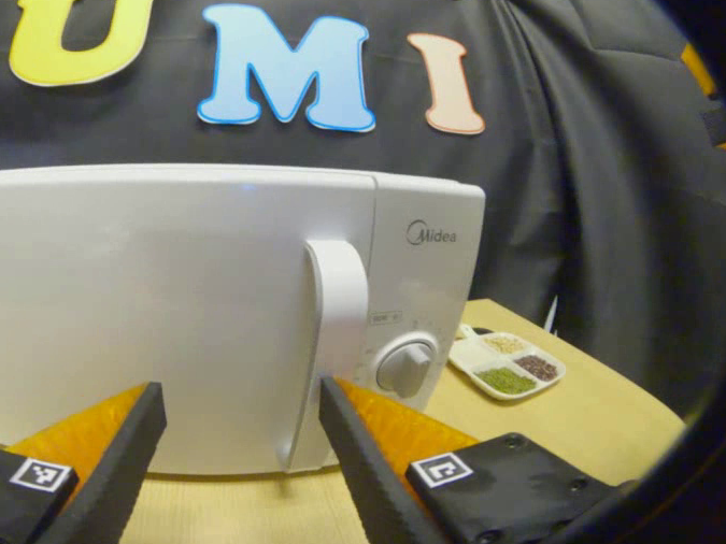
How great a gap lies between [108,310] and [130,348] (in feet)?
0.09

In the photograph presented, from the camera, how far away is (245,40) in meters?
0.49

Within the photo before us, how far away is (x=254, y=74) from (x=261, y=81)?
2.1cm

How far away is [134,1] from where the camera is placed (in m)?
0.35

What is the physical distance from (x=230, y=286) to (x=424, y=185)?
0.380ft

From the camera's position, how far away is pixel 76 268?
0.381 ft

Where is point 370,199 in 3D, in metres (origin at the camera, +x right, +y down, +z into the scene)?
(0.005, -0.040, 0.166)

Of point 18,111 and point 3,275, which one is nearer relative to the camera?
point 3,275

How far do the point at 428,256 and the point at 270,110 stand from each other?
51.9 cm

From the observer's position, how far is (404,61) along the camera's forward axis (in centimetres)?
65.9

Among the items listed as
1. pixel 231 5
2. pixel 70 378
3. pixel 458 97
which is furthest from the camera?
pixel 458 97

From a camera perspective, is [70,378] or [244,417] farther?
[244,417]

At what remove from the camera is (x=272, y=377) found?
0.18 meters

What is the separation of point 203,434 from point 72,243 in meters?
0.15

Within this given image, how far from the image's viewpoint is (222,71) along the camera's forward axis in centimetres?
48.4

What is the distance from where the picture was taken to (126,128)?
428 millimetres

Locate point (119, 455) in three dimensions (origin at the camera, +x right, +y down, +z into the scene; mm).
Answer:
(-67, 70, 74)

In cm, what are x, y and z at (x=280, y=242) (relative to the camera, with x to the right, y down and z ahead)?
(-3.8, -1.5, 15.3)

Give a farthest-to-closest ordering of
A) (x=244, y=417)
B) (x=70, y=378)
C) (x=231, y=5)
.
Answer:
(x=231, y=5) → (x=244, y=417) → (x=70, y=378)

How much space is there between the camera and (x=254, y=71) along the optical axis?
0.51 m

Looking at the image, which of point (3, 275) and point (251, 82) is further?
point (251, 82)

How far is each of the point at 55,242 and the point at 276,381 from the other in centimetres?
14.2

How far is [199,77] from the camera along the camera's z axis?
1.535ft
